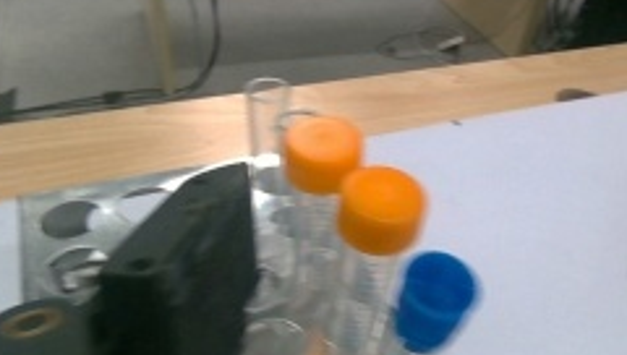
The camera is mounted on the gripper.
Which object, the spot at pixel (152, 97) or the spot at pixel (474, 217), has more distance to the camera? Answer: The spot at pixel (152, 97).
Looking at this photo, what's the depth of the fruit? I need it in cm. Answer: Fruit not found.
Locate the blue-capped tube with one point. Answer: (434, 301)
